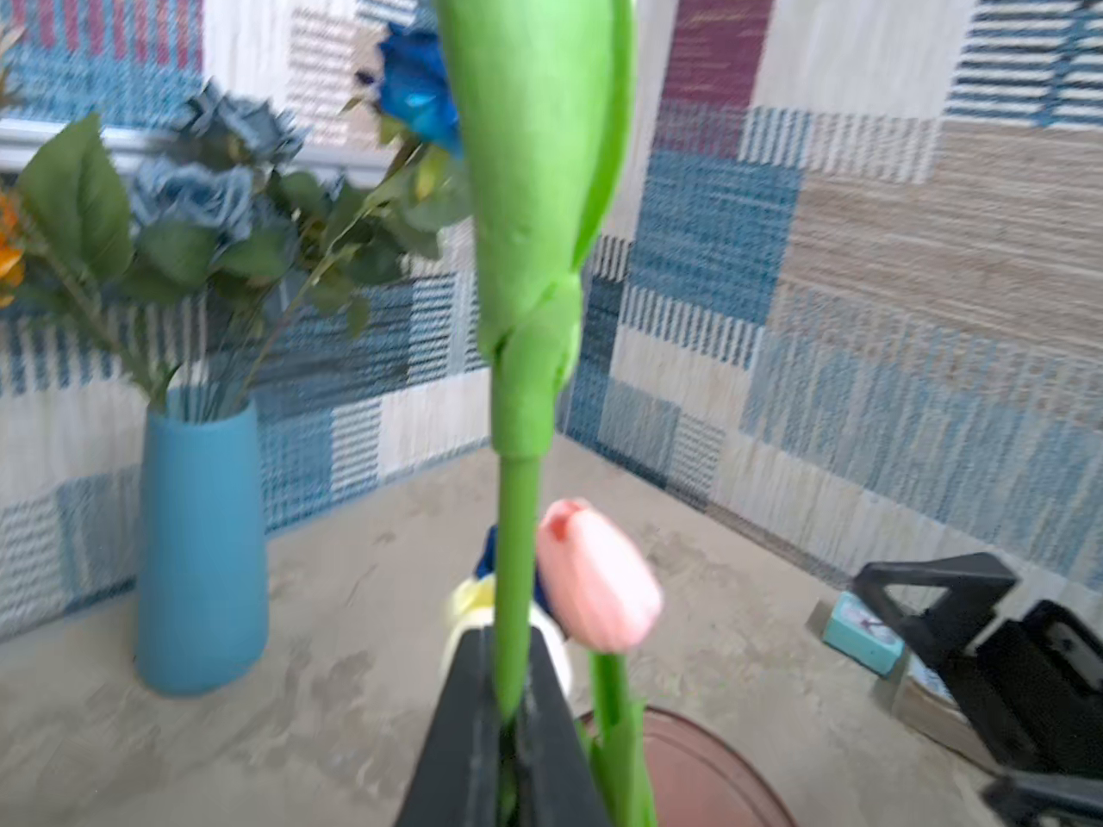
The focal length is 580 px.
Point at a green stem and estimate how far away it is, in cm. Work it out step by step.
Location: (518, 469)
Edge pixels: (508, 723), (520, 458)
Span in pixels = √((520 − 508)² + (723 − 458)²) = 265 px
Real span ≈ 3.4 cm
Distance = focal length × real span ÷ span in pixels = 580 × 3.4 ÷ 265 = 7.4 cm
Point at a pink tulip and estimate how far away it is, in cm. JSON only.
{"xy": [604, 591], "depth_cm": 18.2}
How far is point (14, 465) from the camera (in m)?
0.478
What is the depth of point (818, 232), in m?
0.699
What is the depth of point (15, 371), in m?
0.463
